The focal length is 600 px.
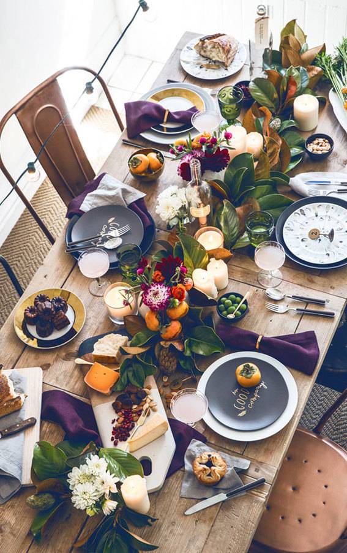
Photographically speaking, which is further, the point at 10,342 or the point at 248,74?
the point at 248,74

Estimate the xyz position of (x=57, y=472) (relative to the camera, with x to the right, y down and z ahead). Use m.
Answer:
(-0.30, 0.51, 1.55)

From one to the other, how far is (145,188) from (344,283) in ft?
2.68

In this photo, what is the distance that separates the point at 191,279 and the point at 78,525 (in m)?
0.73

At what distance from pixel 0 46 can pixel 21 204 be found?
2.79ft

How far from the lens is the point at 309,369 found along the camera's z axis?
1.71m

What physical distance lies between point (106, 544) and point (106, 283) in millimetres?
842

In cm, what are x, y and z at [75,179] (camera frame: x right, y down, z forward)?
(-44, -43, 266)

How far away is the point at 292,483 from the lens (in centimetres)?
190

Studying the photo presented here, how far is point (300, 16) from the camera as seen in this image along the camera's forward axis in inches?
130

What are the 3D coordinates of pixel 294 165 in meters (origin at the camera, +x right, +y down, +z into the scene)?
(0.44, -0.40, 2.16)

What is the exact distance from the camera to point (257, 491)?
1.53m

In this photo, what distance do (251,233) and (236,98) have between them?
680 mm

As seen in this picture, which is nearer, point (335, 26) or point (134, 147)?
point (134, 147)

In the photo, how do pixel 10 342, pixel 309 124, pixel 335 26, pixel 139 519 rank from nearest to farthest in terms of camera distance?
pixel 139 519
pixel 10 342
pixel 309 124
pixel 335 26

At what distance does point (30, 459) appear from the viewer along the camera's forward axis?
164 cm

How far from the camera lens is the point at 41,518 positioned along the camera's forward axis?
1518mm

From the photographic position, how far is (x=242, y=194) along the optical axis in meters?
2.06

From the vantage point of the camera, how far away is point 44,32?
325 cm

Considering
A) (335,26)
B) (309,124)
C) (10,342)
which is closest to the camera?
(10,342)

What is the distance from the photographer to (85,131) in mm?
3773

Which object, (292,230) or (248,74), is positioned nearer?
(292,230)

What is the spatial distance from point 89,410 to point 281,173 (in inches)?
40.9
